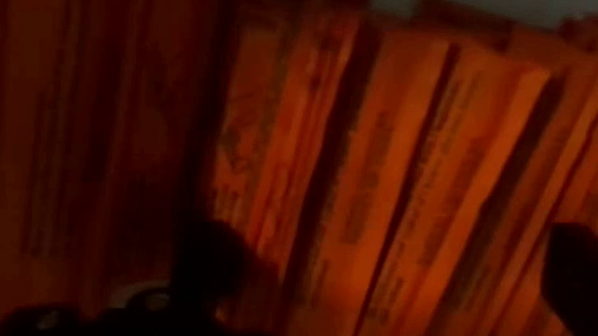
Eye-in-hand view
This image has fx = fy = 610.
lens-to-orange packets @ x=370, y=193 distance - 5.3 in.
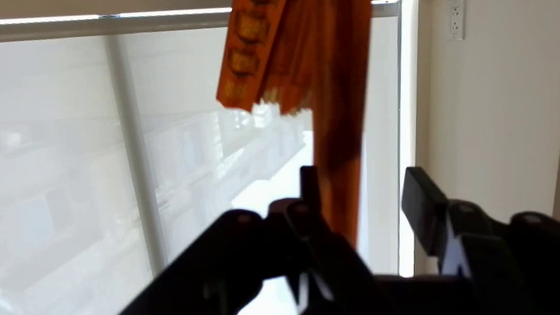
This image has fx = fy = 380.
lens-to-spot at pixel x=86, y=17 distance - 35.3 in.
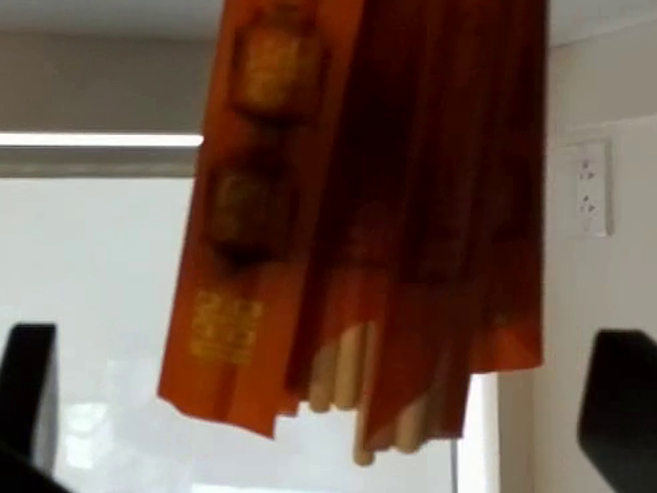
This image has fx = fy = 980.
lens-to-spot at pixel x=493, y=450 distance - 52.6 in.
